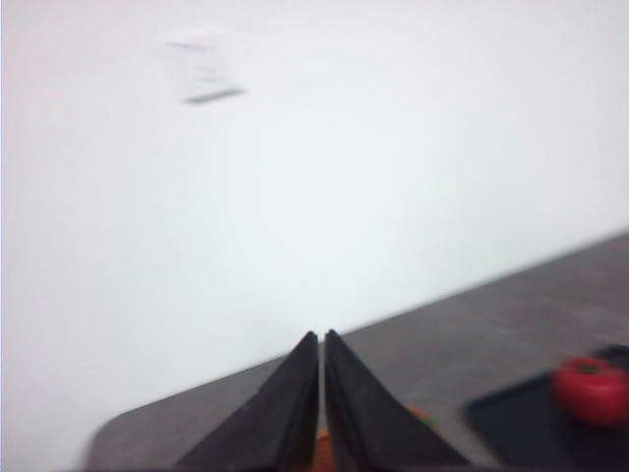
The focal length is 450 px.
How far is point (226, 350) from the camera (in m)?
0.79
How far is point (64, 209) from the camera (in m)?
0.67
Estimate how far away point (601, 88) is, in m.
0.90
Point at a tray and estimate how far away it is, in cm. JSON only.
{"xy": [521, 433], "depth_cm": 54.7}
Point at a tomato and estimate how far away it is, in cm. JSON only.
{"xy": [590, 390], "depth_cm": 51.4}
